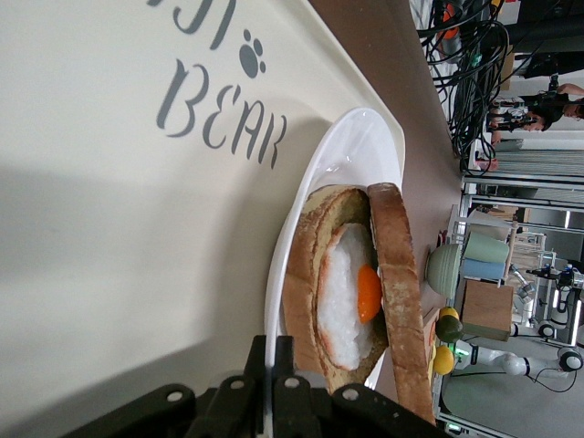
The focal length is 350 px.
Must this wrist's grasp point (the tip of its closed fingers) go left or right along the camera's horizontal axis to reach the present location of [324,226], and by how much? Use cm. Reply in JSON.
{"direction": "right", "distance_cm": 2.6}

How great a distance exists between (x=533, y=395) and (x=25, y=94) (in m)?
2.816

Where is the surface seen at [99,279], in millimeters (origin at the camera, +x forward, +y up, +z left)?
(109, -18, 61)

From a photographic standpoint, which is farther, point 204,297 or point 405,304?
point 405,304

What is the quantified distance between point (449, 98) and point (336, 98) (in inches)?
24.80

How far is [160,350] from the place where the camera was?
0.133 m

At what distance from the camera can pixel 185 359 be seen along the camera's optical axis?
0.478 ft

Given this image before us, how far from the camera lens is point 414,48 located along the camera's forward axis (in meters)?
0.427

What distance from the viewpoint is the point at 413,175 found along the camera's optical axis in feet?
1.675

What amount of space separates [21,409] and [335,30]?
24.5 centimetres

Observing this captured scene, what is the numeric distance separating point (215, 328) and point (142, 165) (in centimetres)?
8.1

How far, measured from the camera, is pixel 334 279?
0.192 meters

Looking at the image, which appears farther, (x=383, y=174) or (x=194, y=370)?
(x=383, y=174)

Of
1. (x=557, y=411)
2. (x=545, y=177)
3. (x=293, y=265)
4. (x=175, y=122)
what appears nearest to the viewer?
(x=175, y=122)

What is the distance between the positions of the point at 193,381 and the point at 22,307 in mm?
81

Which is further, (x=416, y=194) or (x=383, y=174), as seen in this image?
(x=416, y=194)

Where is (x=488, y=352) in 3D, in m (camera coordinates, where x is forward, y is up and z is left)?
(2.326, -0.862, -1.285)

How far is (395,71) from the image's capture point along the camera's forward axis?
1.200 ft

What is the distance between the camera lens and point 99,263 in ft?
0.354

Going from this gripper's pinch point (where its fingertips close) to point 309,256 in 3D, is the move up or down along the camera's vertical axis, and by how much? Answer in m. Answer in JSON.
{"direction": "up", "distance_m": 0.045}

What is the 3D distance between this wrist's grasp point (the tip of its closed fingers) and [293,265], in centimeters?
4.4

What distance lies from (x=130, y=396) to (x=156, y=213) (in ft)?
0.214

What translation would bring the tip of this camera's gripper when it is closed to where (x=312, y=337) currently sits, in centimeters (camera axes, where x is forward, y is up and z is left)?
(1.3, 0.5, -1.9)

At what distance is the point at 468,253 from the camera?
0.997 meters

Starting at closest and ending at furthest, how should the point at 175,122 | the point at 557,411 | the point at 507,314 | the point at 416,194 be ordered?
1. the point at 175,122
2. the point at 416,194
3. the point at 557,411
4. the point at 507,314

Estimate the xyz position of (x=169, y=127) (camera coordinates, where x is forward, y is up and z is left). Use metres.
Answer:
(0.124, 0.034, 0.044)

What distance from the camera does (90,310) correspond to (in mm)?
107
